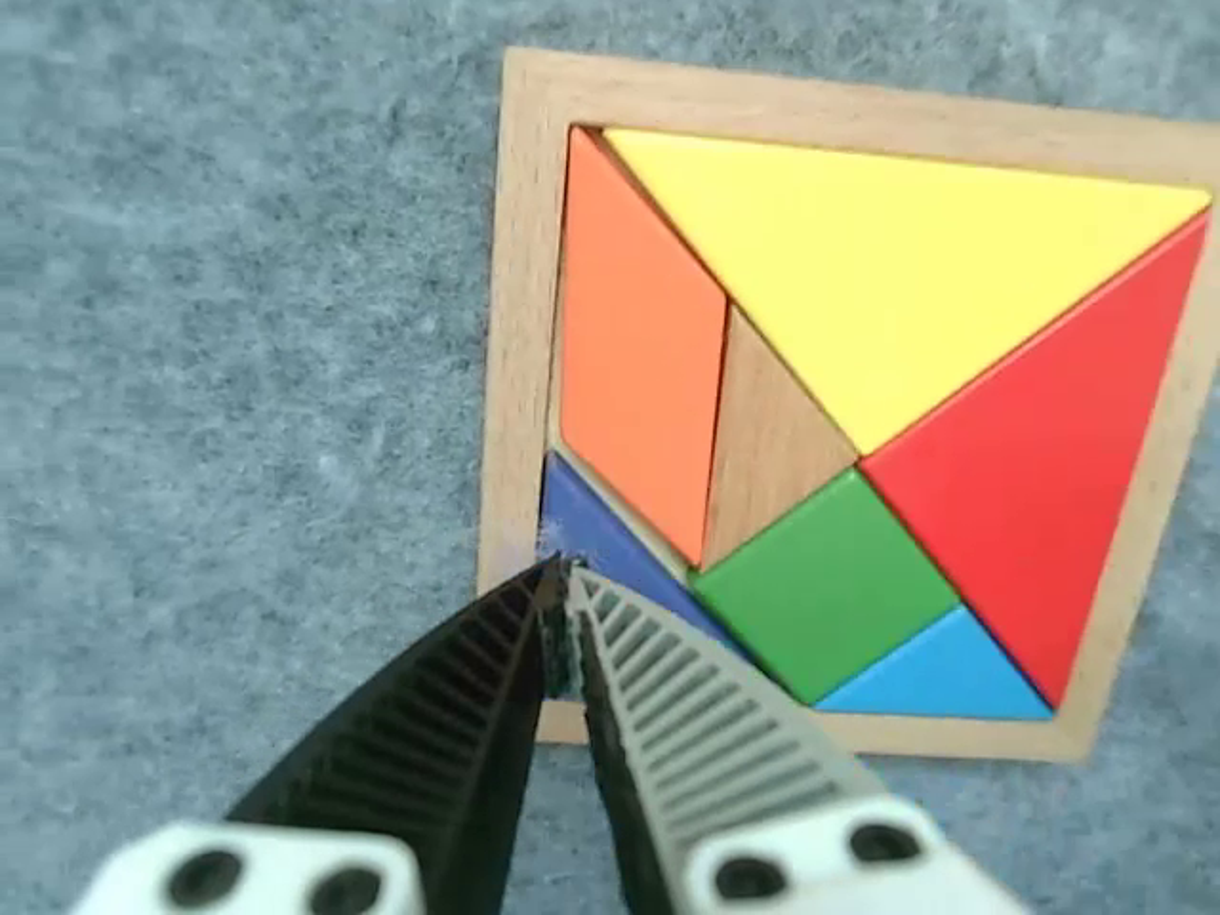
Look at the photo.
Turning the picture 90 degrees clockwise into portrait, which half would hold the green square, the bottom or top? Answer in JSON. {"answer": "bottom"}
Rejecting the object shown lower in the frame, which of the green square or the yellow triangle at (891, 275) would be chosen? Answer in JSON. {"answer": "the yellow triangle"}
